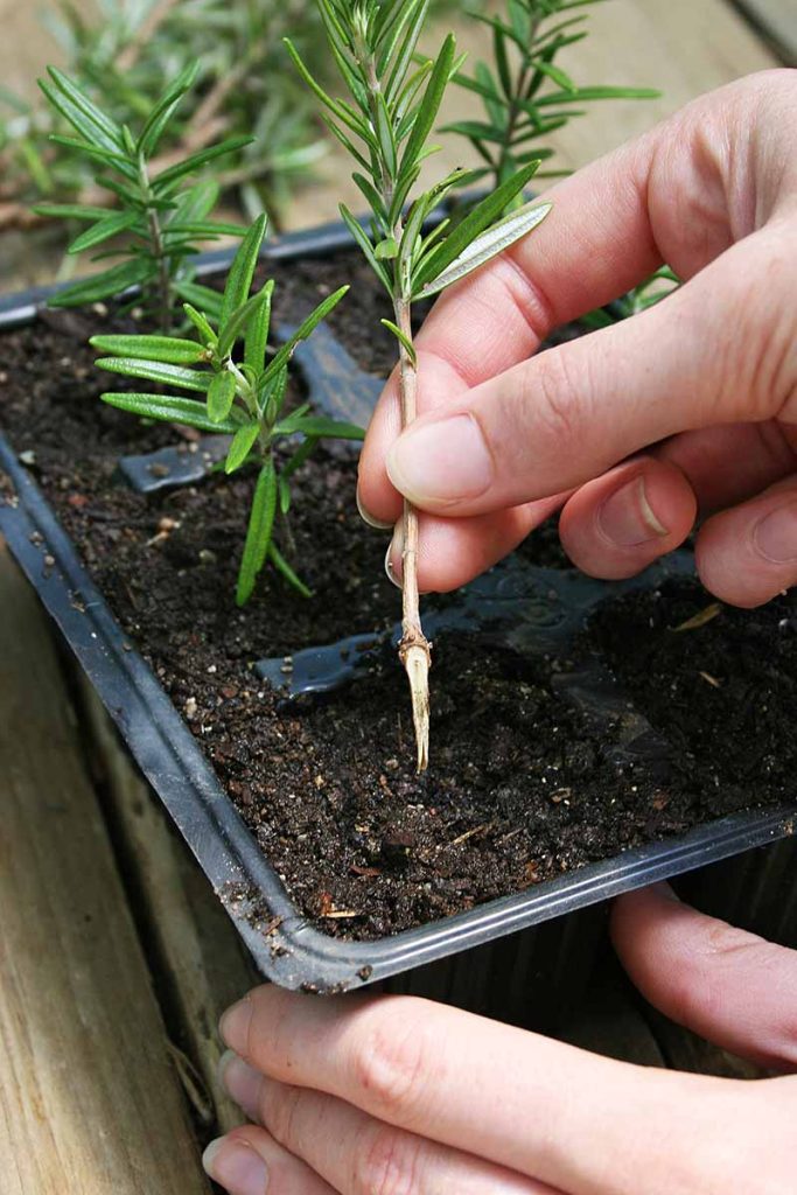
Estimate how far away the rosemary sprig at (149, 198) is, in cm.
41.5
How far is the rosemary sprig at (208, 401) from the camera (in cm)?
37.5
